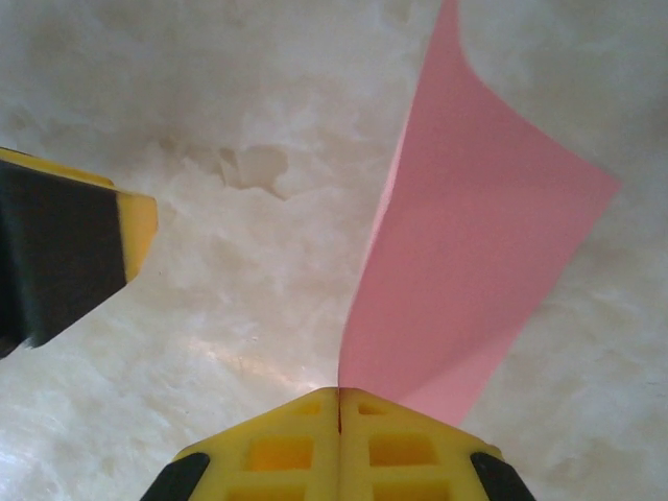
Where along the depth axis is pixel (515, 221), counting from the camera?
21.1cm or so.
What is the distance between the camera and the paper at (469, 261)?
Roughly 21.6cm from the viewpoint.
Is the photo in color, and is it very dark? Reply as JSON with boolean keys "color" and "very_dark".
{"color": true, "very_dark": false}
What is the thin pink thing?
It looks like a piece of pink paper, bent or folded.
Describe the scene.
Yellow gripper fingers reach in from the bottom edge, with a bent sheet of pink paper at their tips. Beneath is a pale, marbled surface with a slight shine. A black and yellow object pokes in from the left.
